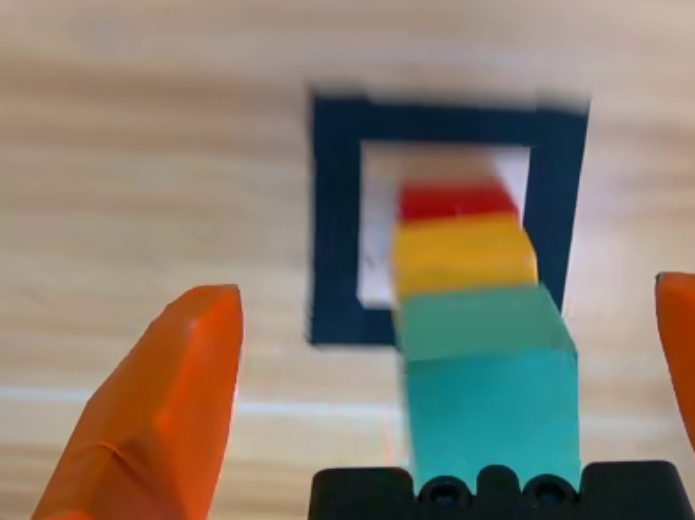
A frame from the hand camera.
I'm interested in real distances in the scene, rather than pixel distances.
Going straight from the point at (519,118) to the point at (166,513) covers 20.5 cm.
Along the camera's viewing axis, the point at (445,371) is 16.8 cm out.
distance from the point at (445,371) to the point at (315,458) is roughly 16.2 cm
In camera coordinates, the point at (315,458) has a depth of 31.2 cm.
The camera is separated from the point at (681,141) by 26.1 cm.
The point at (166,513) sits 10.5 cm from the camera.
The point at (665,481) sits 7.3 cm from the camera.
The Euclidean distance from the point at (688,174) to the point at (681,141) measures 1.4 cm.
